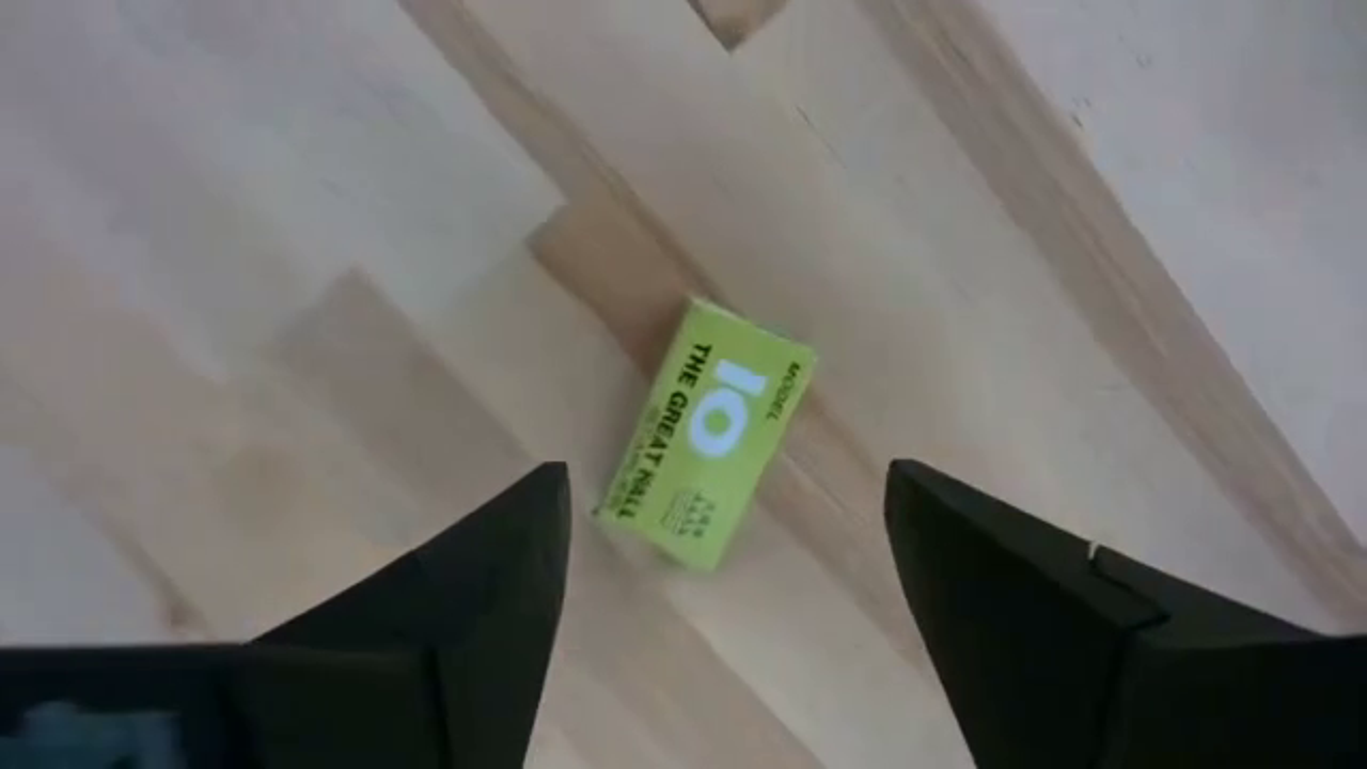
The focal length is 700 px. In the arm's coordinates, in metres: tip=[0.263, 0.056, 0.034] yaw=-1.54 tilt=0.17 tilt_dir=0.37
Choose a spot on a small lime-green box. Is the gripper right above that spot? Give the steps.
Small lime-green box: pixel (733, 377)
Going straight down, the gripper lands at: (741, 438)
Gap right in the image ≈ -0.002 m
Gap up in the image ≈ 0.013 m
Image right, in the arm's axes = (cos(yaw), sin(yaw)) = (cos(-1.54), sin(-1.54)) = (0.031, -1.000)
Image up, in the arm's axes = (-sin(yaw), cos(yaw)) = (1.000, 0.031)
Move = gap right * image right + gap up * image up = -0.002 * (0.031, -1.000) + 0.013 * (1.000, 0.031) = (0.013, 0.002) m
Goal = tip + move = (0.263, 0.056) + (0.013, 0.002) = (0.276, 0.058) m
Distance to move = sqrt(0.013^2 + 0.002^2) = 0.013 m
Lined up (within 0.02 m)? 0.013 < 0.02, so yes
